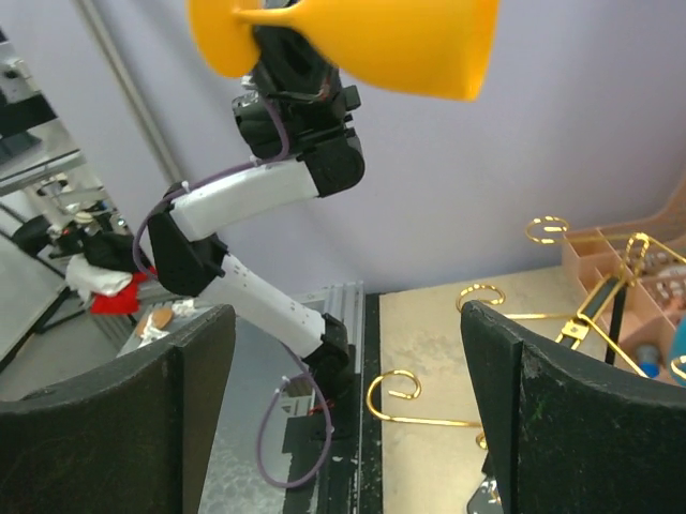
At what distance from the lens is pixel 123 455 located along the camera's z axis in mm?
76

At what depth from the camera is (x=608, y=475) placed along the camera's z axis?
0.066m

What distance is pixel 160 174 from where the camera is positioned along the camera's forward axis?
0.826 m

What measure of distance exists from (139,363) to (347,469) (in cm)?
62.3

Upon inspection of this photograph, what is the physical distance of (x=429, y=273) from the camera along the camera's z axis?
37.60 inches

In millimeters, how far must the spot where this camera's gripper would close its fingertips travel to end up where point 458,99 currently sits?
134

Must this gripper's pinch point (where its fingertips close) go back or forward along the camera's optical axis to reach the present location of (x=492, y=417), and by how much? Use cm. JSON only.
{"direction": "back", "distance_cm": 3.2}

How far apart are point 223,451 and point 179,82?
0.641 metres

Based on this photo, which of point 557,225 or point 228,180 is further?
point 557,225

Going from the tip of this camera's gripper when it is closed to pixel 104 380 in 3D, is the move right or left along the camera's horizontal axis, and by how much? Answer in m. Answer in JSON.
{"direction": "left", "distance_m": 0.045}

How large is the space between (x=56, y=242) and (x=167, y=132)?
1.169m

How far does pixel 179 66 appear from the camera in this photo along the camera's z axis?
712mm

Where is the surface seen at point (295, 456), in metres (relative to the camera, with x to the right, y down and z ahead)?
(-0.088, 0.310, 0.669)

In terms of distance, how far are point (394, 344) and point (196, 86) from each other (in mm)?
594

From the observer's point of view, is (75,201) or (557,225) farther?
(75,201)

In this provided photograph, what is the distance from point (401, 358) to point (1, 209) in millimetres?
2908

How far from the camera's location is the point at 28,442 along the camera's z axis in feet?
0.180

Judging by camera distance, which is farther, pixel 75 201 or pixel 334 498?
pixel 75 201

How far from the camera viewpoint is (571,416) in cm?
7.5

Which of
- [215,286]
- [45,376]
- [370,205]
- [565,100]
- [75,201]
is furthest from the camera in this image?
[45,376]

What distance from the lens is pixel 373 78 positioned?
226 millimetres

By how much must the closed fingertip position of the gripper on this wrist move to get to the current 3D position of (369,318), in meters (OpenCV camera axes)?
(0.042, 0.103, 0.746)

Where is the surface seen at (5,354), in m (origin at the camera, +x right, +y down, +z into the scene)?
(-2.123, 0.569, 2.562)

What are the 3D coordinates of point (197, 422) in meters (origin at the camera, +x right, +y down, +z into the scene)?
(-0.041, 0.043, 0.112)

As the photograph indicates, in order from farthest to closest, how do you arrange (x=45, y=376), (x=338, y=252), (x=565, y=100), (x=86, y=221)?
(x=45, y=376)
(x=86, y=221)
(x=338, y=252)
(x=565, y=100)

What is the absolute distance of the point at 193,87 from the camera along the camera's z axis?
732 mm

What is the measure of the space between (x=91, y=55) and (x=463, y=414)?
0.905 metres
